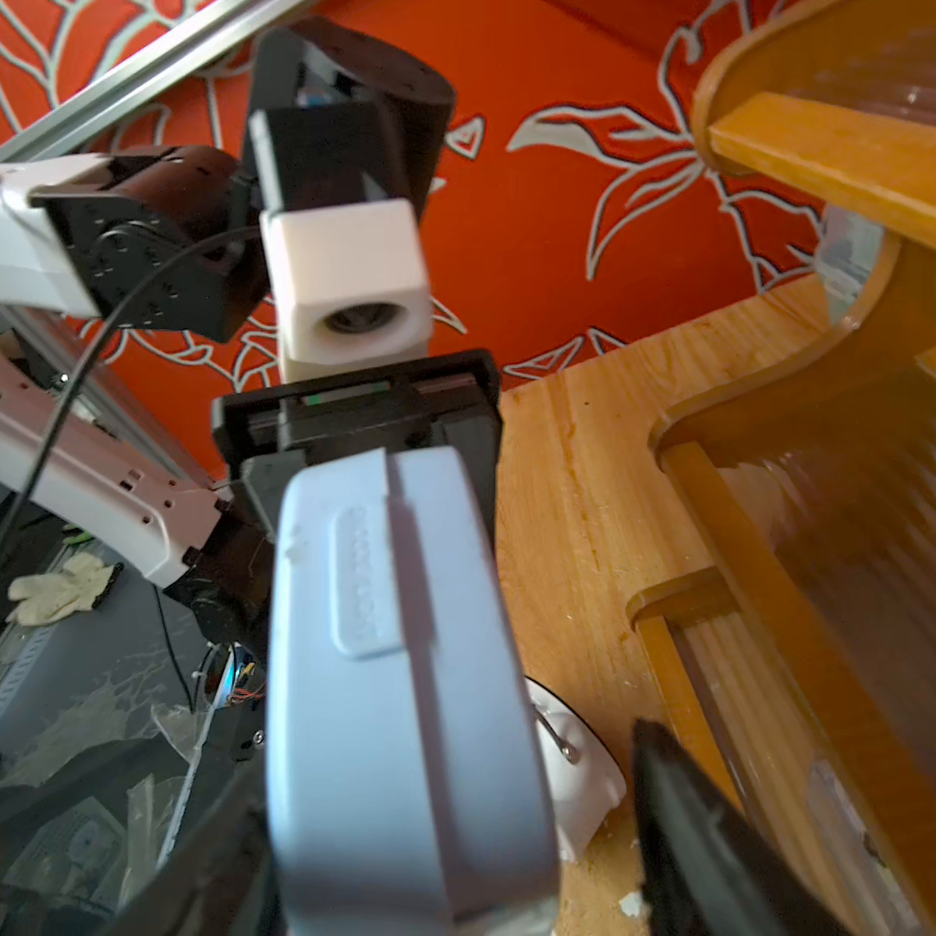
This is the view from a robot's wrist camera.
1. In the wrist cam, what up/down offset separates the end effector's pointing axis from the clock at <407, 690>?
Should be 2.0 centimeters up.
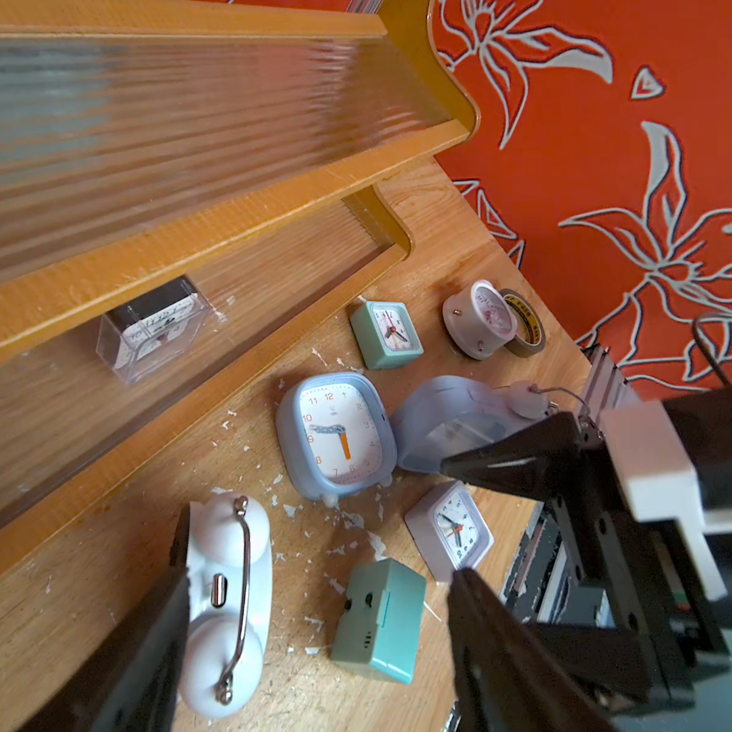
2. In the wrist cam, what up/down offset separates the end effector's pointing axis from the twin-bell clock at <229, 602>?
Should be 9.2 centimeters down.
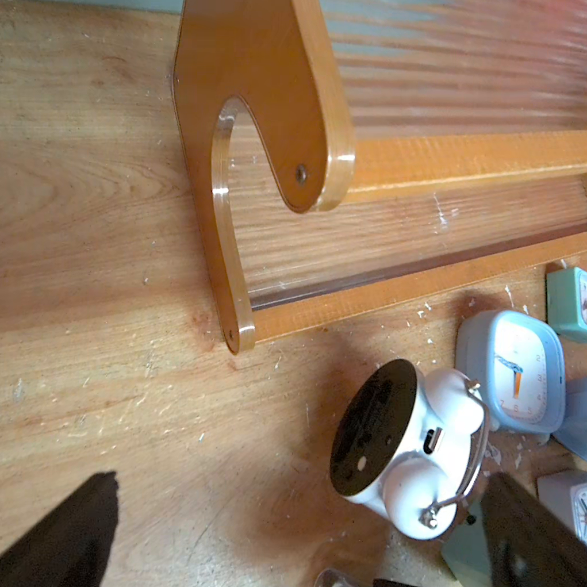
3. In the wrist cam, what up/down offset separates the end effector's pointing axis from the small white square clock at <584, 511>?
Should be 23.1 centimeters down.
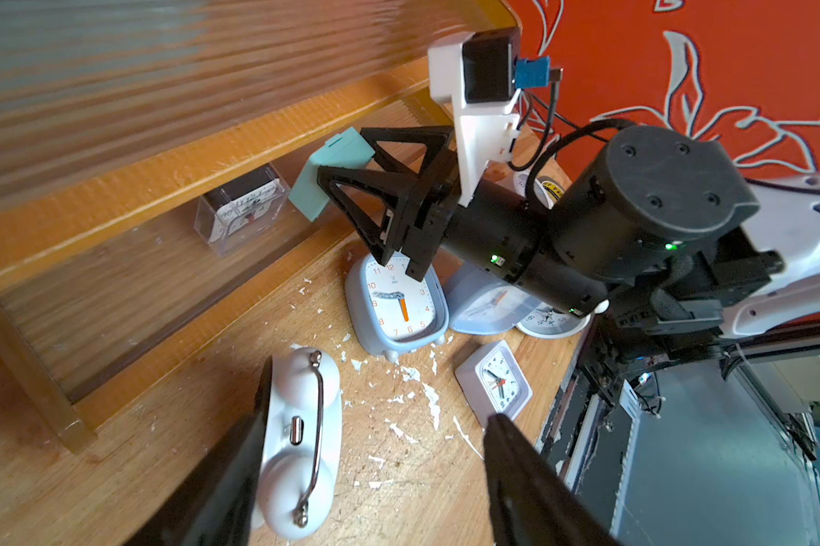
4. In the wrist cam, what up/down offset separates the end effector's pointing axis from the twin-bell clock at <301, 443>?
Should be 9.3 centimeters down.
